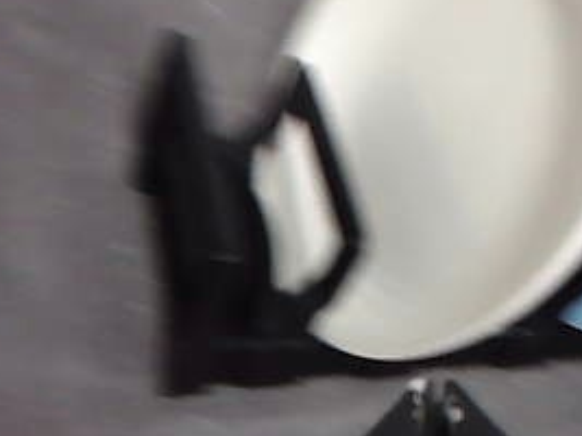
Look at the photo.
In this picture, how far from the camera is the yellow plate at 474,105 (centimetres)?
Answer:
39.3
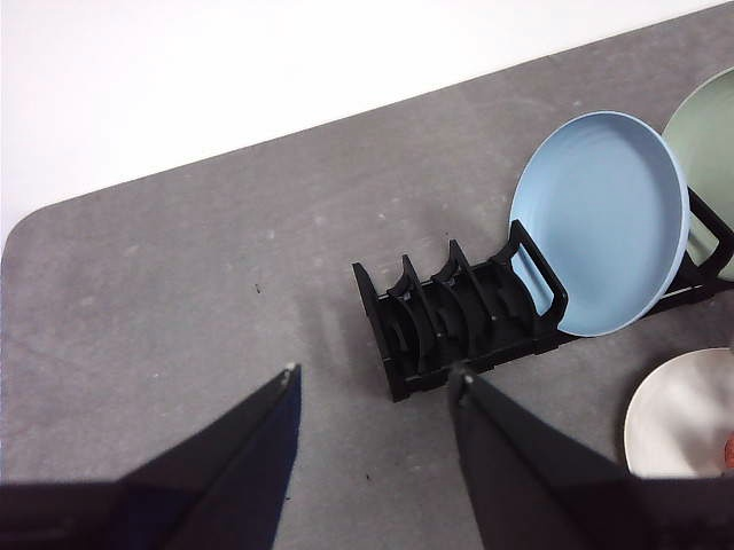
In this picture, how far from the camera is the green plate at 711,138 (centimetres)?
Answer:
52.9
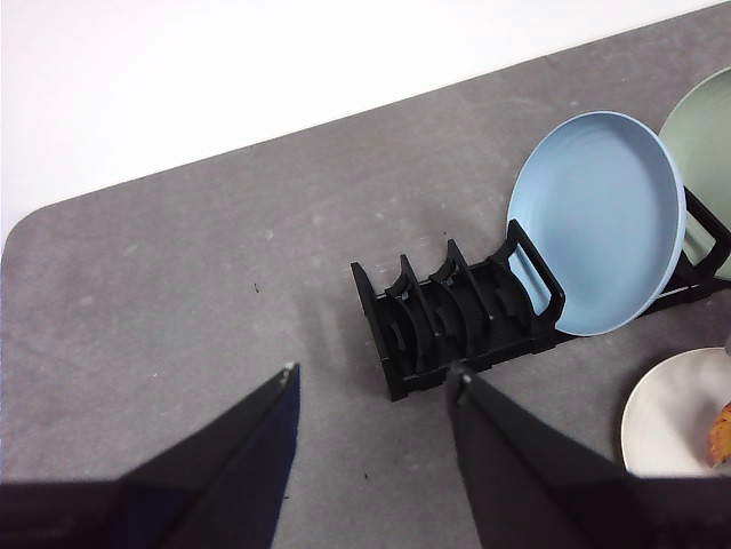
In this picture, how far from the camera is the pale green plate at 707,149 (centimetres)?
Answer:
53.2
